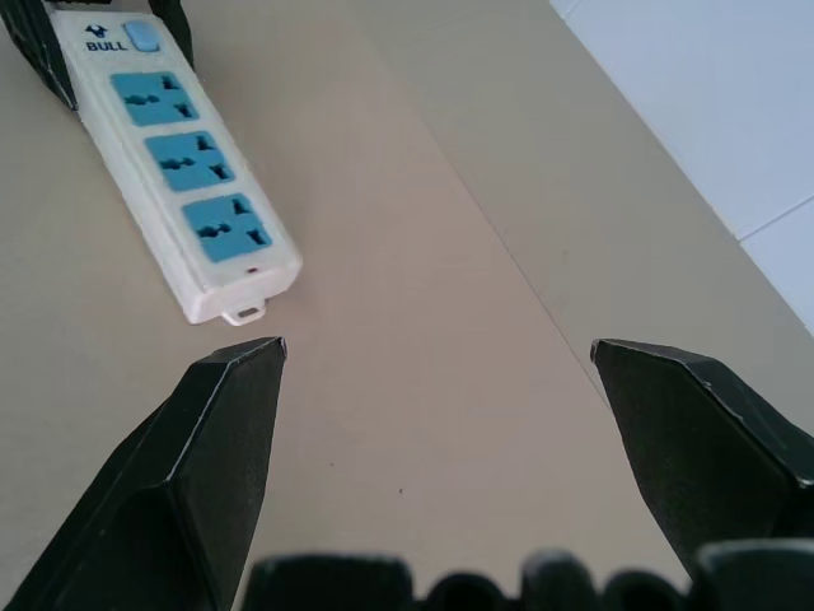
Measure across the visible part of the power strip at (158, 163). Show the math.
Real size ≈ 5.8 cm
Opposite edges: (118, 186), (224, 127)
Size in the image = √((224 − 118)² + (186 − 127)²) = 121 px
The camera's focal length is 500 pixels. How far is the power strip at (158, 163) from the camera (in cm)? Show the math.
Depth = focal length × real size ÷ size in the image = 500 × 5.8 ÷ 121 = 24.0 cm
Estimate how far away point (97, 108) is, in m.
0.230
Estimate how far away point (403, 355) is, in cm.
28.7
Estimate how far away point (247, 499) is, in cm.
7.9
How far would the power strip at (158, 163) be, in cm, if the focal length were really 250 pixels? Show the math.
Depth = focal length × real size ÷ size in the image = 250 × 5.8 ÷ 121 = 12.0 cm
